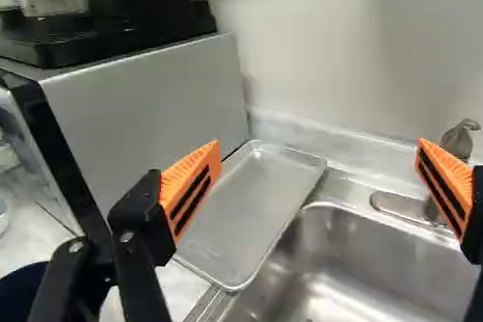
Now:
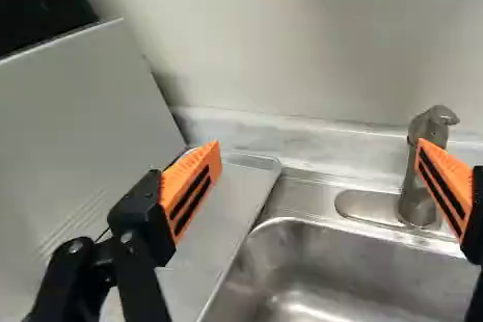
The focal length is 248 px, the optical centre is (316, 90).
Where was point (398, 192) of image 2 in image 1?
[424, 199]
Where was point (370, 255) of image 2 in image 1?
[396, 245]
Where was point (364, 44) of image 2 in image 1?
[411, 73]
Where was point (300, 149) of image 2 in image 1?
[344, 153]
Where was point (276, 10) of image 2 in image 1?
[347, 41]
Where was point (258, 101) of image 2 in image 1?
[315, 108]
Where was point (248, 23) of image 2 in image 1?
[323, 47]
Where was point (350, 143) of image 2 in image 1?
[388, 153]
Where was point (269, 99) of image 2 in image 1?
[325, 108]
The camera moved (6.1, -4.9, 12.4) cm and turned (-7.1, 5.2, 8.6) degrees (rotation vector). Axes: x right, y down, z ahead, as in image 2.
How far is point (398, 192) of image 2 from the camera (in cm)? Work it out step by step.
Same point in image 1: (424, 199)
Lens distortion: small
Without the rotation = (424, 199) rotated by (7.1, -5.2, -8.6) degrees = (406, 147)
Shift in y = 147 - 192 = -45 px
Pixels from centre = 147 - 90 = 57 px
Depth = (focal length * move down - pixels from centre * move ahead) / shift = (248 * (-4.9) - 57 * 12.4) / (-45) = (-1215.2 - 706.8) / (-45) = -1922 / (-45) = 42.7 cm
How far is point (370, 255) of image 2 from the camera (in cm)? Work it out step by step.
Same point in image 1: (396, 245)
Lens distortion: small
Without the rotation = (396, 245) rotated by (7.1, -5.2, -8.6) degrees = (386, 191)
Shift in y = 191 - 255 = -64 px
Pixels from centre = 191 - 90 = 101 px
Depth = (focal length * move down - pixels from centre * move ahead) / shift = (248 * (-4.9) - 101 * 12.4) / (-64) = (-1215.2 - 1252.4) / (-64) = -2467.6 / (-64) = 38.6 cm
